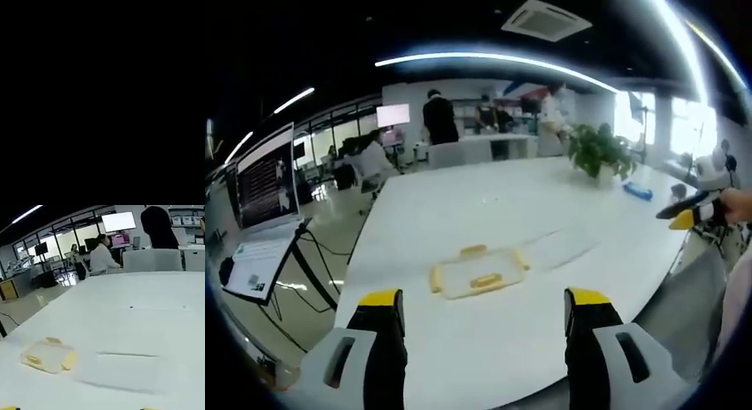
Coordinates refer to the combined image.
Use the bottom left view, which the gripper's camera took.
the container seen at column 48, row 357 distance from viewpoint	17 inches
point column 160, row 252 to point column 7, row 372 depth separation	27 inches
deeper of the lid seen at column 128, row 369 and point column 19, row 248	Point column 19, row 248
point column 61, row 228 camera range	208 inches
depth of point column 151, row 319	21 inches
